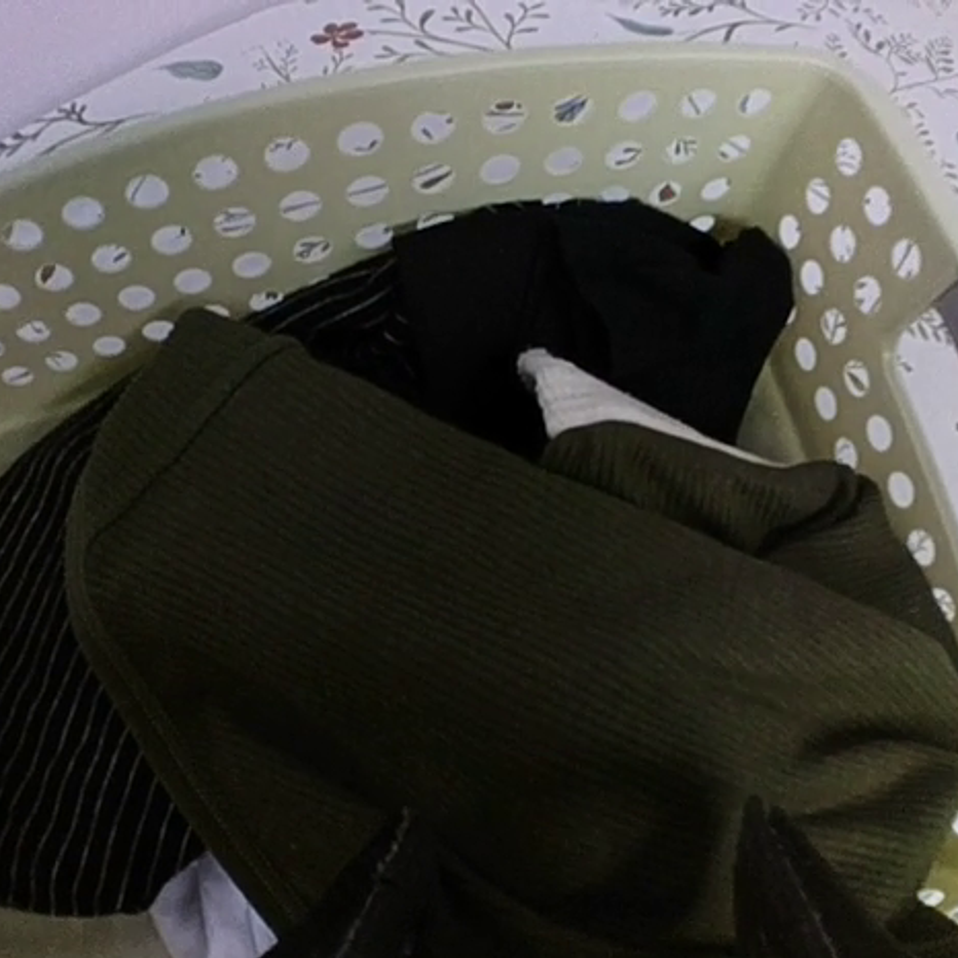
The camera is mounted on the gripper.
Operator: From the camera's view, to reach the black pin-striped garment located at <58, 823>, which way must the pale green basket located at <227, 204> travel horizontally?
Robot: Left.
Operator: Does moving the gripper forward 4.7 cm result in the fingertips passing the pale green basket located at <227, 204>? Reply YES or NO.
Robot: NO.
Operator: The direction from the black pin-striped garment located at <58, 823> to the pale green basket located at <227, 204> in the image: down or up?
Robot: Up.
